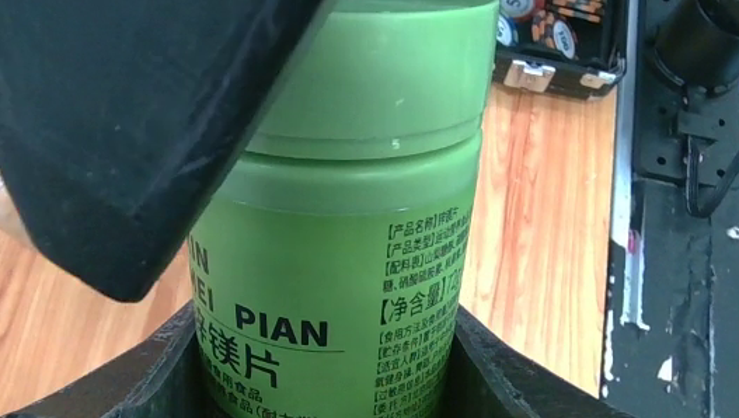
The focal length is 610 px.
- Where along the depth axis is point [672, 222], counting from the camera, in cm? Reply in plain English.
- Its depth is about 41.0 centimeters.
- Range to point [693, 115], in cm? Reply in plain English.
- Roughly 42.9 centimeters from the viewpoint.
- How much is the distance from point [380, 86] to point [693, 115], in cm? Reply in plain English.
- The distance is about 42.0 centimeters.
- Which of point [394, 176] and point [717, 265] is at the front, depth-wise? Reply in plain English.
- That's point [394, 176].
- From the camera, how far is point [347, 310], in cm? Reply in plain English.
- Roughly 8.8 centimeters from the viewpoint.
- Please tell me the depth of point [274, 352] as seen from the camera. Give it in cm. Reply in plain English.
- Maybe 9.1 centimeters.
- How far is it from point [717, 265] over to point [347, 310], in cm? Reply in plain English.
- Around 38.4 centimeters, point to point.
